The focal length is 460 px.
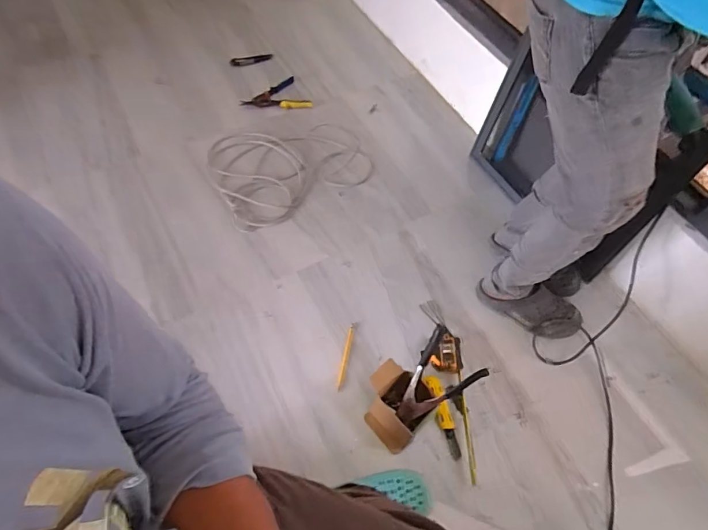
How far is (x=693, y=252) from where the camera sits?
1.070 metres

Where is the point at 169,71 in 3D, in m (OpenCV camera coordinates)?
(-0.687, -0.724, 1.782)

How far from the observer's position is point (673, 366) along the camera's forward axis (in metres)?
1.137

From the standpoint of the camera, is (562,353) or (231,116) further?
(231,116)

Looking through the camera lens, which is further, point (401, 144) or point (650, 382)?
point (401, 144)

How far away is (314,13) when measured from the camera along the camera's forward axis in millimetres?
2133

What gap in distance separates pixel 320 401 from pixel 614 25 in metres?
0.928

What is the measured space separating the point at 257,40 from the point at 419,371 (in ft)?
5.651

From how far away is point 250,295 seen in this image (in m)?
1.247

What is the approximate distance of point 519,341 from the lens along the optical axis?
1.184 metres

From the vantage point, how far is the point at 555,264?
0.971 m

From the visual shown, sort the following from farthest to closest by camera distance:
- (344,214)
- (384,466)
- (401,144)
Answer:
(401,144), (344,214), (384,466)

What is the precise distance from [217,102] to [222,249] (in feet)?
2.210

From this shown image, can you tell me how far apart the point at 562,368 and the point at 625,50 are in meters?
0.785

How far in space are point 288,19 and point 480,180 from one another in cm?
123.1

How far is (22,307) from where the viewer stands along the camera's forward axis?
0.661 feet

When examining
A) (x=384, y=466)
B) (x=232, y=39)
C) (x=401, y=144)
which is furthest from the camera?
(x=232, y=39)

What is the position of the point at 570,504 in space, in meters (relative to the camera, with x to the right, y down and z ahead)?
(0.477, 0.528, 0.982)

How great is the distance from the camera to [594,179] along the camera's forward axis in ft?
2.698

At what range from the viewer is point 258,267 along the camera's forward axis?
1.299 m

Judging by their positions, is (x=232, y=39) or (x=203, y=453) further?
(x=232, y=39)

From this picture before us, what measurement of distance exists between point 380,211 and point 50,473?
125.2cm

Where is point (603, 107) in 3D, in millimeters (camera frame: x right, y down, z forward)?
(394, -249, 701)
